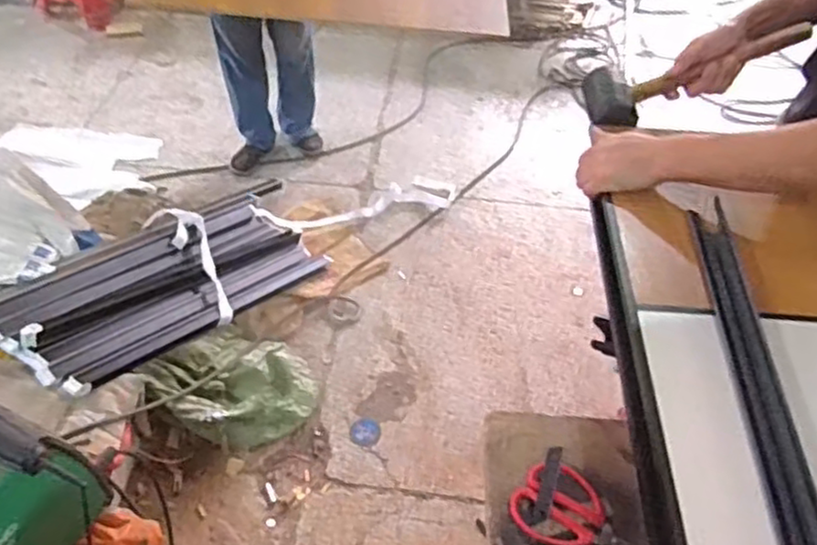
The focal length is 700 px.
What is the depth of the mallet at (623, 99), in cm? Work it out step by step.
Edge pixels: (580, 84), (812, 35)
Actual span ≈ 37.2 cm
Span in pixels = √((812 - 580)² + (84 - 35)²) = 237 px
Distance from the camera = focal length × actual span / span in pixels = 700 × 37.2 / 237 = 109.9 cm
